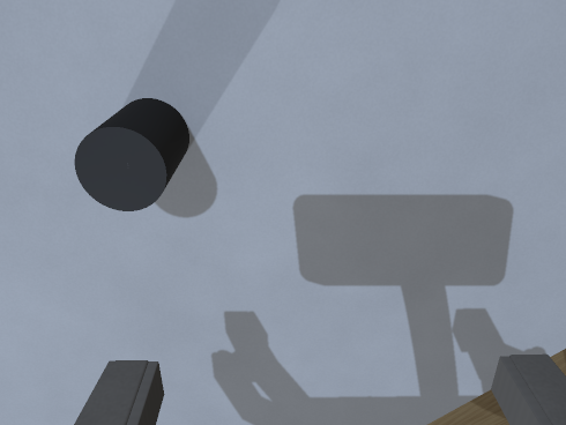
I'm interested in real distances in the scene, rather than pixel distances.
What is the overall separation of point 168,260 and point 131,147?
59mm

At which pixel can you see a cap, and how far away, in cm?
(133,155), 10.8 cm

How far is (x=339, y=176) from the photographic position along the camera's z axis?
14.1 cm

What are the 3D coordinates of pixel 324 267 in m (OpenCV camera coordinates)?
(0.014, 0.019, 0.157)

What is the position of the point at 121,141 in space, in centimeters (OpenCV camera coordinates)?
(-3.8, -1.7, 10.6)

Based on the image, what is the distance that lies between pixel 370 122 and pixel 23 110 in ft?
0.336

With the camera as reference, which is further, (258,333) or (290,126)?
(258,333)

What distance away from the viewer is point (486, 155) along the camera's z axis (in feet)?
0.453

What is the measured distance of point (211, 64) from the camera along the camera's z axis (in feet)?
0.414

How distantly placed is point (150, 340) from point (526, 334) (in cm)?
14.4

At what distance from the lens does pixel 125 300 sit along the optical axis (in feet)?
0.540

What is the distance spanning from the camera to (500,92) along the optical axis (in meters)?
0.129

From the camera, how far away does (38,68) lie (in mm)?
127

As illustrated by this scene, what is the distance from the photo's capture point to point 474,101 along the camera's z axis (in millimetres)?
130

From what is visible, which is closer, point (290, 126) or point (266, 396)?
point (290, 126)

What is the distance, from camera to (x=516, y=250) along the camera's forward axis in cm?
15.4

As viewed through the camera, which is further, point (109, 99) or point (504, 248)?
point (504, 248)
